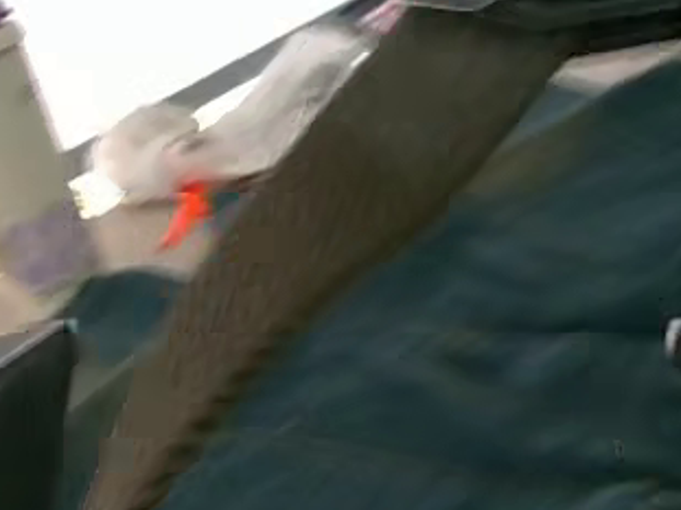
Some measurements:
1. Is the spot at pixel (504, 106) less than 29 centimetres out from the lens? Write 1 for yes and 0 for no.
1
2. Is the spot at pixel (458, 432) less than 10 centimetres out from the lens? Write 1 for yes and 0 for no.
0
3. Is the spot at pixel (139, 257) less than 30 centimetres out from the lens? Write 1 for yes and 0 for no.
0
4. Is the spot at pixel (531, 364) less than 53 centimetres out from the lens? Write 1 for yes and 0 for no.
1
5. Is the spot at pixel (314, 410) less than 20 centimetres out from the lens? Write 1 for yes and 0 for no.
0
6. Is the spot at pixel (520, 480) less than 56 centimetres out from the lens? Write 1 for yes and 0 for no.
1
